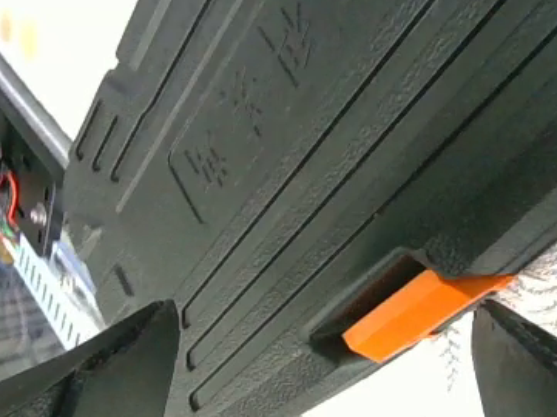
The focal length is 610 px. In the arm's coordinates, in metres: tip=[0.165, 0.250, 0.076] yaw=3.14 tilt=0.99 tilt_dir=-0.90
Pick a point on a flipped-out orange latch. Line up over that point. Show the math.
Flipped-out orange latch: at (418, 308)
Going straight down, the gripper lands at: (336, 308)
Offset right in the image ≈ 0.019 m
Offset up in the image ≈ 0.002 m
Image right, in the arm's axes = (cos(yaw), sin(yaw)) = (cos(3.14), sin(3.14)) = (-1.000, 0.002)
Image up, in the arm's axes = (-sin(yaw), cos(yaw)) = (-0.002, -1.000)
Move = offset right × image right + offset up × image up = 0.019 × (-1.000, 0.002) + 0.002 × (-0.002, -1.000) = (-0.019, -0.002) m
Goal = tip + move = (0.165, 0.250) + (-0.019, -0.002) = (0.146, 0.248) m
Length of the move = √((-0.019)² + (-0.002)²) = 0.019 m
Lined up before moving (within 0.02 m)? 0.019 < 0.02, so yes
